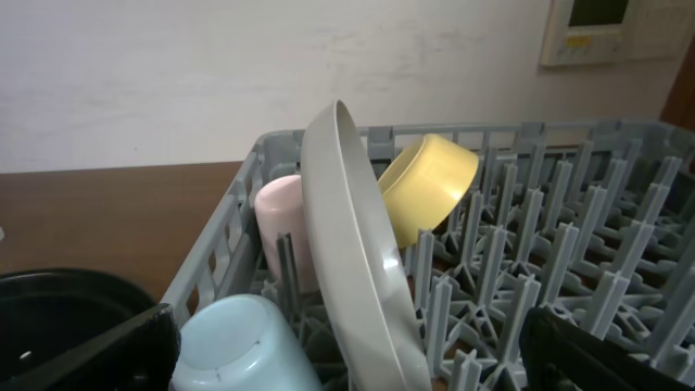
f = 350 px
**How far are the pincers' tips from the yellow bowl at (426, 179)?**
22 cm

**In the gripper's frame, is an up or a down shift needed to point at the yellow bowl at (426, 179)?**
down

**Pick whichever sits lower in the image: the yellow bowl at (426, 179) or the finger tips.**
the finger tips

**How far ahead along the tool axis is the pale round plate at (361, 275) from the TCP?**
3 cm

